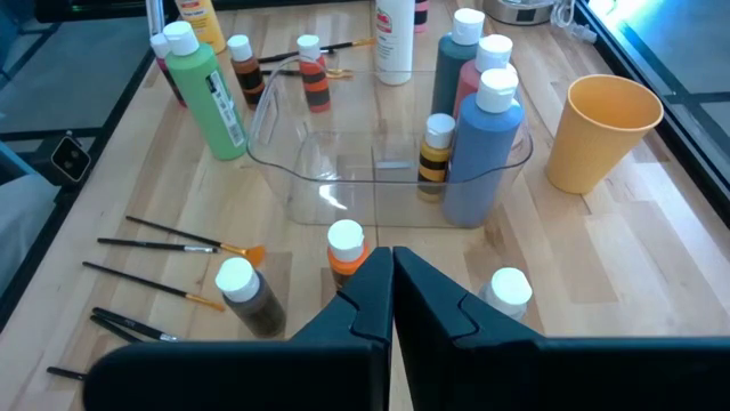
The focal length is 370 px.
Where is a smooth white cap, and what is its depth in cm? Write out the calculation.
Location: (236, 279)
Opposite edges: (222, 264), (253, 295)
Size in pixels = √((253 − 222)² + (295 − 264)²) = 44 px
Real size ≈ 3.1 cm
Distance from the camera = focal length × real size ÷ size in pixels = 370 × 3.1 ÷ 44 = 26.1 cm
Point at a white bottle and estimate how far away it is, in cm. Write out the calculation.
Location: (389, 49)
Opposite edges: (376, 42), (412, 42)
Size in pixels = 412 − 376 = 36 px
Real size ≈ 4.8 cm
Distance from the camera = focal length × real size ÷ size in pixels = 370 × 4.8 ÷ 36 = 49.3 cm
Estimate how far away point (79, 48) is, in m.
2.33
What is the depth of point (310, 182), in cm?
33.1
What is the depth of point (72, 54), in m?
2.28
